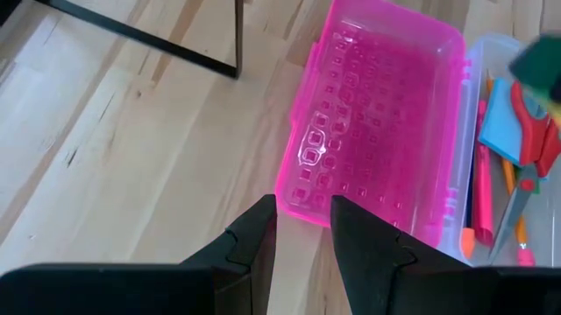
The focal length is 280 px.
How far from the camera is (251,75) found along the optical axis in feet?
0.856

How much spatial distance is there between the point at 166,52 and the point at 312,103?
140 mm

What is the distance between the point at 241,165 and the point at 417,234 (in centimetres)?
16.2

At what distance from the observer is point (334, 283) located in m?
0.229

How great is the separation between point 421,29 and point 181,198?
26.9 cm

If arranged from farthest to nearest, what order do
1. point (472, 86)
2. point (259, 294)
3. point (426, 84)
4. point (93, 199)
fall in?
1. point (426, 84)
2. point (472, 86)
3. point (93, 199)
4. point (259, 294)

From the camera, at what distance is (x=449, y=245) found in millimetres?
219

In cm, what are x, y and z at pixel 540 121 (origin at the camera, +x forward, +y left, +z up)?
(25.8, -23.6, 3.6)

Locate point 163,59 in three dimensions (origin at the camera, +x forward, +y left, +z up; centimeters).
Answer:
(25.2, 10.7, 9.1)

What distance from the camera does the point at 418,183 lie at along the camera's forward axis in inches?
10.10

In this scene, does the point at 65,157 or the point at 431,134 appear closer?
the point at 65,157

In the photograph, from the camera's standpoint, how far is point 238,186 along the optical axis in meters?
0.236

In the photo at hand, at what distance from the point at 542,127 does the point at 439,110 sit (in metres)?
0.091

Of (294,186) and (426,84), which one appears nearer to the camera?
(294,186)

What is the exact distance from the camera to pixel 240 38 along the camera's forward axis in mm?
228

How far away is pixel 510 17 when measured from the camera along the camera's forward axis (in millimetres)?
323

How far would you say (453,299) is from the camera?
0.142ft

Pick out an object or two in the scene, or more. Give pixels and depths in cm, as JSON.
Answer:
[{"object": "tabletop", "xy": [132, 149], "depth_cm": 23.1}, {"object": "pink lid", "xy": [368, 123], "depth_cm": 26.3}]
